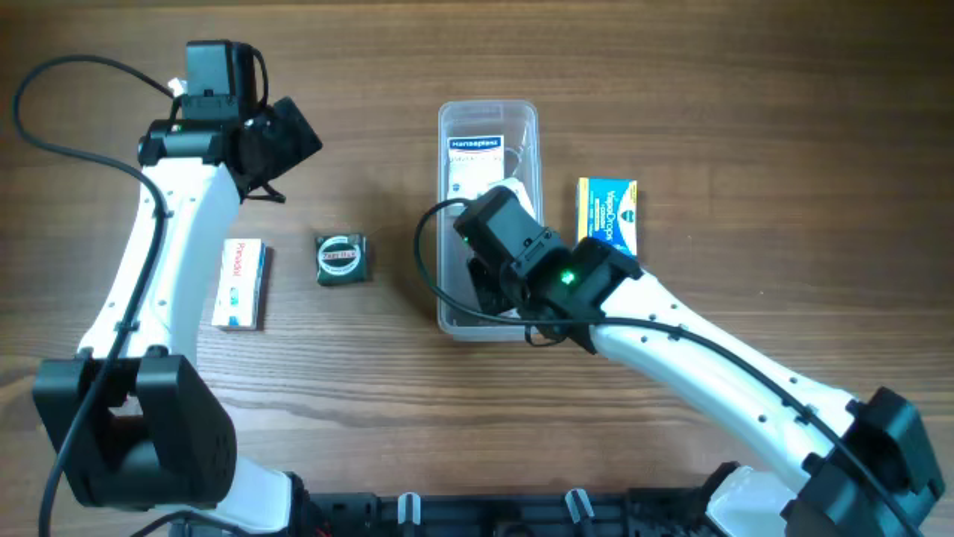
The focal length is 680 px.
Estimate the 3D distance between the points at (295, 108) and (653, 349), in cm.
48.5
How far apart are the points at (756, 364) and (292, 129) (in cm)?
53.6
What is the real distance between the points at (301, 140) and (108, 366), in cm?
38.2
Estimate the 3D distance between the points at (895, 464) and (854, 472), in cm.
2.5
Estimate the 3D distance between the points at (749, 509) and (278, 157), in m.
0.573
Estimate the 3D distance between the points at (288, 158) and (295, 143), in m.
0.018
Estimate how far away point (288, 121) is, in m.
0.749
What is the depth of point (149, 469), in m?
0.446
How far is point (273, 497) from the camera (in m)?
0.650
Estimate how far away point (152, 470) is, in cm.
44.6
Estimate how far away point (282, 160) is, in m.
0.734
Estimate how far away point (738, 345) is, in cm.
46.5
